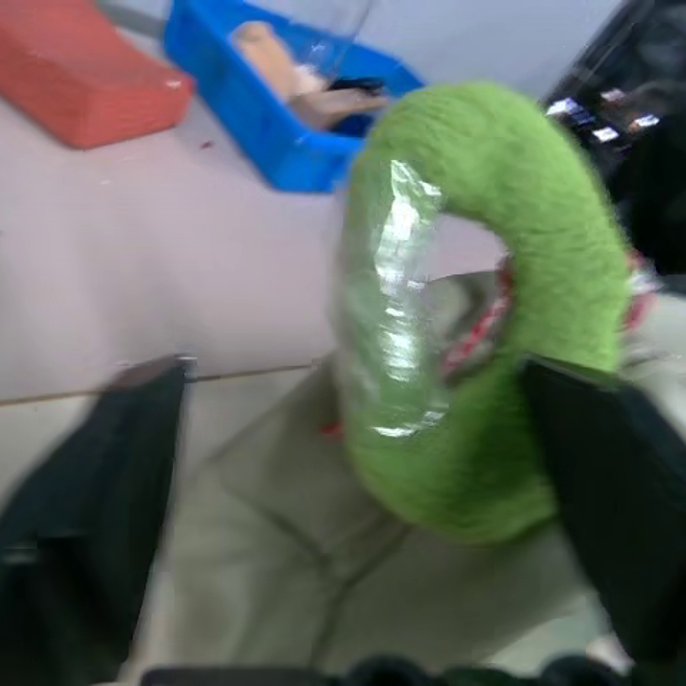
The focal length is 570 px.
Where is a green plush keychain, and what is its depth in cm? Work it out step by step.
Position in the image: (446, 456)
Edge pixels: (475, 542), (492, 85)
Span in pixels = √((492 - 475)² + (542 - 85)²) = 457 px
Actual span ≈ 8.7 cm
Depth = focal length · actual span / span in pixels = 570 · 8.7 / 457 = 10.9 cm
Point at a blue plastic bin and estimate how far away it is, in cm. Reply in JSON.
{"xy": [300, 157], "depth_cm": 43.6}
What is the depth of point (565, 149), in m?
0.107
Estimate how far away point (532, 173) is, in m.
0.107
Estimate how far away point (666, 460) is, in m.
0.068
